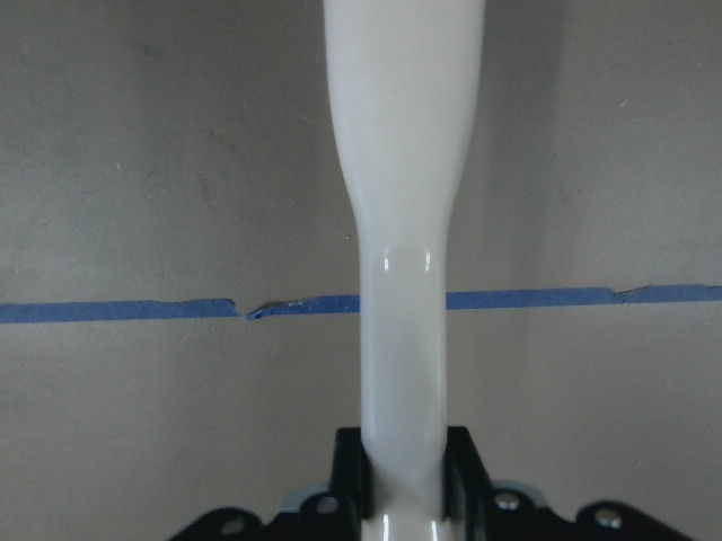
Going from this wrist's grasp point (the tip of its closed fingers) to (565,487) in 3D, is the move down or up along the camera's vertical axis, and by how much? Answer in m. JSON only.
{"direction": "down", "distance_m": 0.077}

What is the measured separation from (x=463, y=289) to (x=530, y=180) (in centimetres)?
6.1

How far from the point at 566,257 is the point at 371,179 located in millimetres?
155

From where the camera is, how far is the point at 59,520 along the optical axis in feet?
0.975

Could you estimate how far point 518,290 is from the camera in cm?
26.5

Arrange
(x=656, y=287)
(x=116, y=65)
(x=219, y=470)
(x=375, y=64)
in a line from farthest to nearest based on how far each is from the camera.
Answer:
1. (x=219, y=470)
2. (x=656, y=287)
3. (x=116, y=65)
4. (x=375, y=64)

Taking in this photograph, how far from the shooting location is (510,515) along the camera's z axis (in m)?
0.108

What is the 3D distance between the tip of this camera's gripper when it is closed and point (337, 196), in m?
0.123

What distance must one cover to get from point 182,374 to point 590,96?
0.236 metres

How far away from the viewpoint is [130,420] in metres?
0.275

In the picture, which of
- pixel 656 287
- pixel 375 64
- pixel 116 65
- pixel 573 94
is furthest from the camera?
pixel 656 287

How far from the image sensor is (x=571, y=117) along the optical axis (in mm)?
233

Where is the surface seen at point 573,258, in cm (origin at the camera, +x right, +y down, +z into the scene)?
(10.3, -0.4, 26.1)

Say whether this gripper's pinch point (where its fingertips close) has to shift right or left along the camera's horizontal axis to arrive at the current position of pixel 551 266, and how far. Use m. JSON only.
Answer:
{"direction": "right", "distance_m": 0.081}

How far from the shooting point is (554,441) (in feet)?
1.010

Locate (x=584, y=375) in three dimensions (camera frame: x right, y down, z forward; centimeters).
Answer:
(12.1, 6.1, 29.1)

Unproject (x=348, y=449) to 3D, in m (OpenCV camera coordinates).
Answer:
(-0.005, 0.050, 0.143)

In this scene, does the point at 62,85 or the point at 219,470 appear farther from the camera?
the point at 219,470

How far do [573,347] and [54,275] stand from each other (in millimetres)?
262

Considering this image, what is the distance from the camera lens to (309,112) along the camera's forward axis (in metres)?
0.221

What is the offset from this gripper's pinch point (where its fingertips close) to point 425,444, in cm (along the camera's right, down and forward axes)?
(0.5, -1.3, -2.0)

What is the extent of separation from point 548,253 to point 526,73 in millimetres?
87

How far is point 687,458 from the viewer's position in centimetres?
32.3

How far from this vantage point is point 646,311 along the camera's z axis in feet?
0.911

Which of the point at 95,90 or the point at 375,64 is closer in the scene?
the point at 375,64

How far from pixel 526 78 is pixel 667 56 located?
0.207 feet

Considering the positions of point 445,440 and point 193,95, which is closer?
point 445,440
